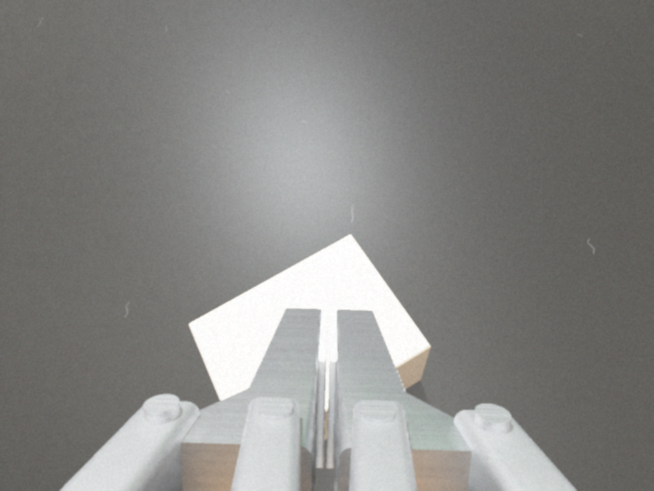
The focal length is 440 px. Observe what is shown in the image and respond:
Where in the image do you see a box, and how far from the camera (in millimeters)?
[305, 285], 215 millimeters

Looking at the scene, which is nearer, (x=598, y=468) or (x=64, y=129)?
(x=598, y=468)

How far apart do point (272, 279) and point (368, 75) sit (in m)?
0.237

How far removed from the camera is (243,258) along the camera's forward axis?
30.4cm

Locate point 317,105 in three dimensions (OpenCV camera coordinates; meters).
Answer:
(-0.008, -0.117, 0.369)

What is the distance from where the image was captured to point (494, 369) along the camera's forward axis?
0.818 ft

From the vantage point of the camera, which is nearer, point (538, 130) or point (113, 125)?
point (538, 130)

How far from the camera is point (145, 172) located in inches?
13.94

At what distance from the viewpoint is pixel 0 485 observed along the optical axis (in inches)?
9.84

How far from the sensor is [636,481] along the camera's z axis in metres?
0.216

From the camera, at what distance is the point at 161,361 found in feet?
0.901

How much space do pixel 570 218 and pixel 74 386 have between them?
0.334m

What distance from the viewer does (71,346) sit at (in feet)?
0.940

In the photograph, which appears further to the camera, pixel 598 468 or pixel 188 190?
pixel 188 190

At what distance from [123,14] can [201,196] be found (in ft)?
0.904

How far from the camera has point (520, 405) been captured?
0.239 metres

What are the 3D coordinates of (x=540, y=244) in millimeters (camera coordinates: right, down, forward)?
(137, -1, 284)

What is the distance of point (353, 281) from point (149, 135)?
10.05 inches
